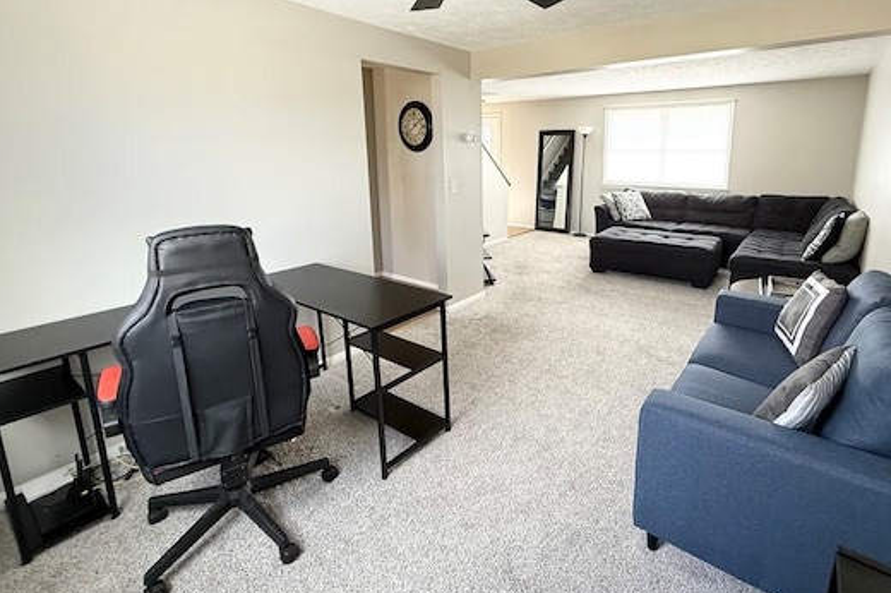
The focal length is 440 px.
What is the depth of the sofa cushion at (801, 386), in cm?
146.3
